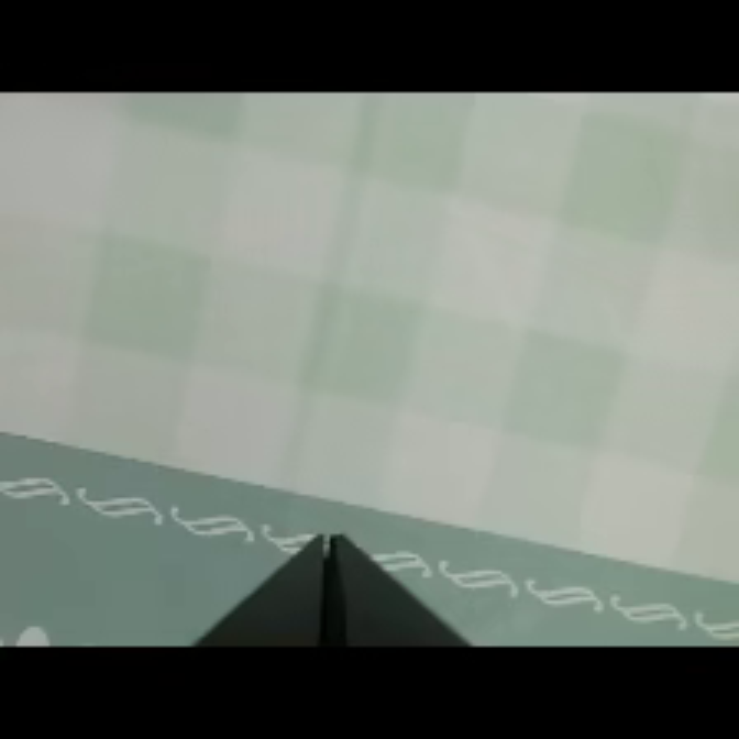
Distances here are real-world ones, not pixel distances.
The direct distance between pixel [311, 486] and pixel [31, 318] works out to 12.3 cm.
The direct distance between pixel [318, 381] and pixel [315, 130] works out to 9.3 cm.
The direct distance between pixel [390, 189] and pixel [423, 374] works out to 7.1 cm.
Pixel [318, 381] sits 29.1 cm from the camera.
